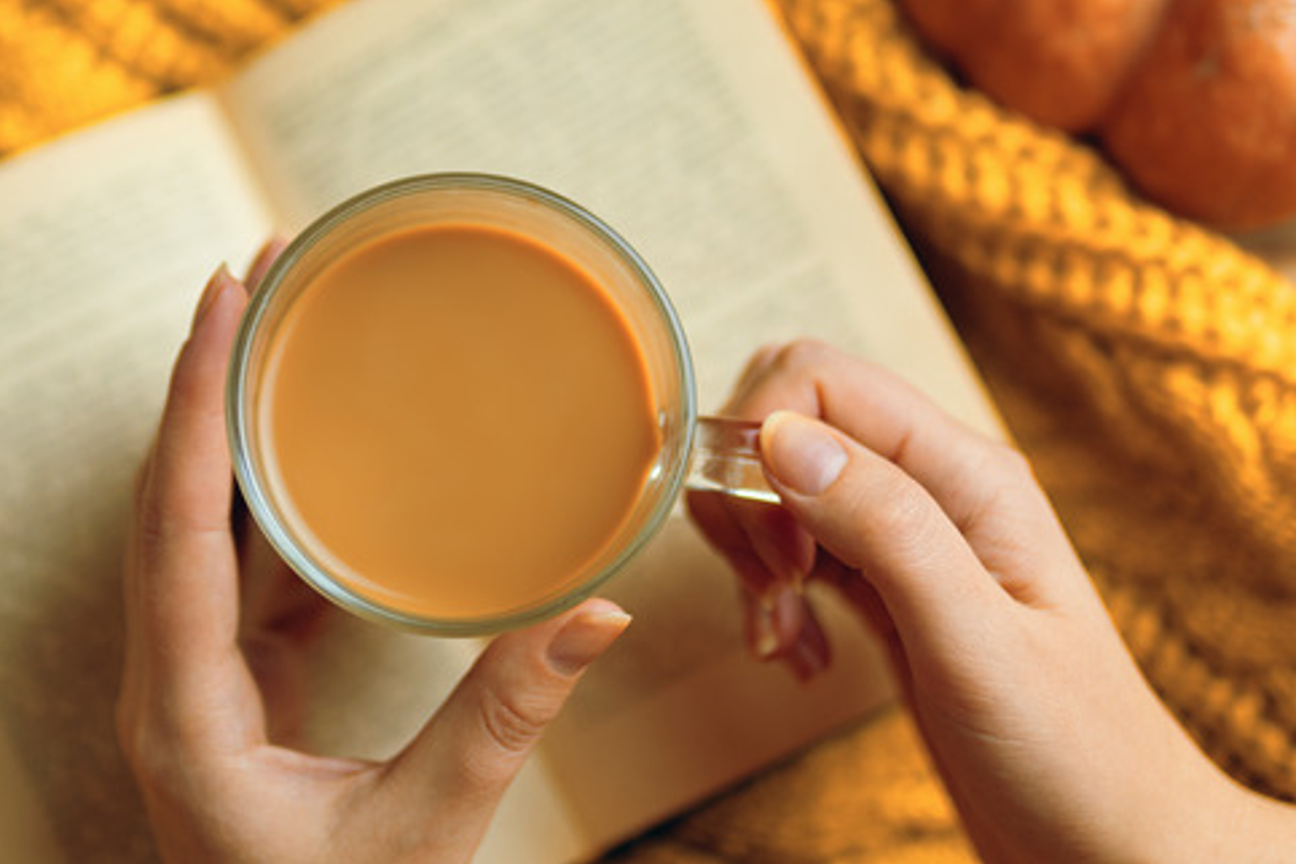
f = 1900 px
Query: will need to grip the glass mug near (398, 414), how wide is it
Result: Best guess: 4.1 inches.
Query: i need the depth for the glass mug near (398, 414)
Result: Maybe 14.6 inches.
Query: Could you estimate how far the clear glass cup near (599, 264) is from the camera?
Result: Maybe 14.5 inches.
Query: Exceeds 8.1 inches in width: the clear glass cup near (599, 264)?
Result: No.
